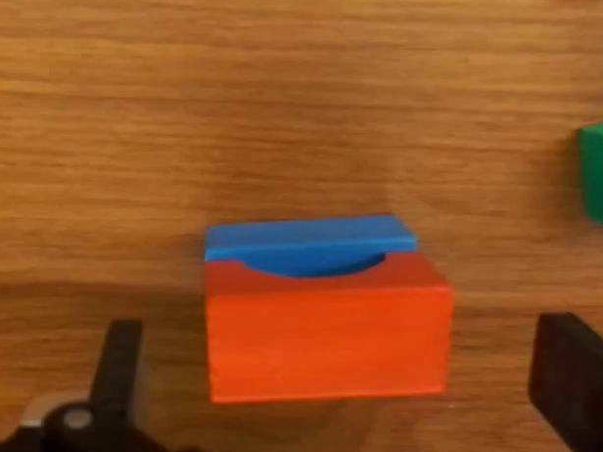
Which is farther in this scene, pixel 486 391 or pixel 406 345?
pixel 486 391

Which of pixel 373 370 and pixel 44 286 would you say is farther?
pixel 44 286

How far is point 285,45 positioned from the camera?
0.716ft

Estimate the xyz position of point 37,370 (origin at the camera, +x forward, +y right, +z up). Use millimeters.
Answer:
(236, -90, -50)

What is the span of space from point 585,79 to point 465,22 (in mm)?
41

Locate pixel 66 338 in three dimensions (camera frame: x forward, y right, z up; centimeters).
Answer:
(23.4, -8.0, -3.8)

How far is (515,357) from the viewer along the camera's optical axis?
253 millimetres

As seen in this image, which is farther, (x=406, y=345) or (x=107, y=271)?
(x=107, y=271)

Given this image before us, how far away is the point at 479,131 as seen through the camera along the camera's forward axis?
0.23m

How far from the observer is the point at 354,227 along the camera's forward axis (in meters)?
0.22

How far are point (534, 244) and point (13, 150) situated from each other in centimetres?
16.9

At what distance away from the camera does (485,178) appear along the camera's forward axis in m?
0.23

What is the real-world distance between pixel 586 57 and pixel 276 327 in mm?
128

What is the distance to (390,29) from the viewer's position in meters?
0.22

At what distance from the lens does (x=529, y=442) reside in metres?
0.26

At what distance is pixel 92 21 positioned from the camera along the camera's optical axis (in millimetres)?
210

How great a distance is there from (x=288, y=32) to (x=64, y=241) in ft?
0.31

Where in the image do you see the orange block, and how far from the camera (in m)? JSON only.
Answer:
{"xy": [329, 339], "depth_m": 0.180}
